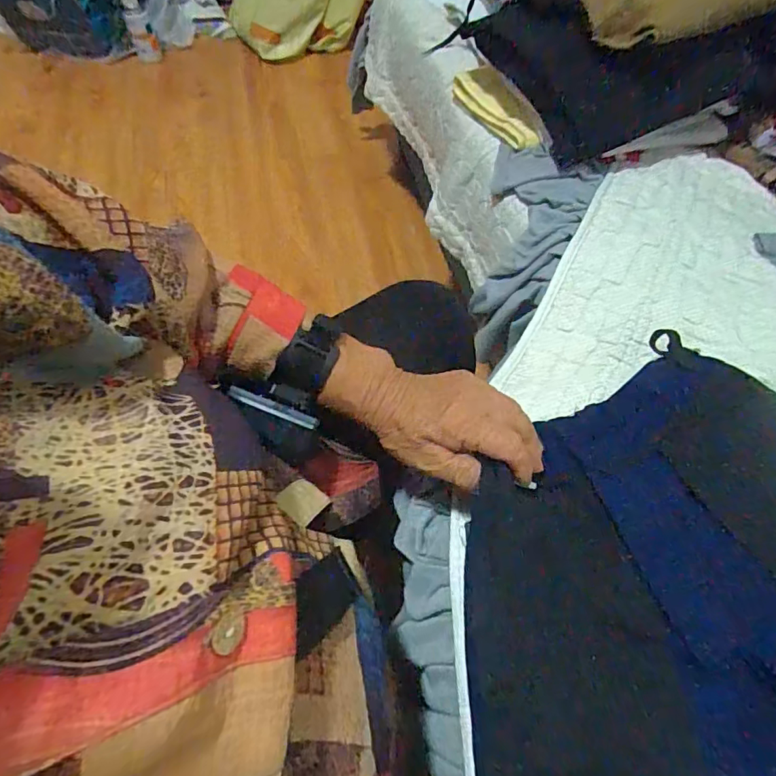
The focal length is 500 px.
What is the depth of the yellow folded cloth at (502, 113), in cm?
66.7
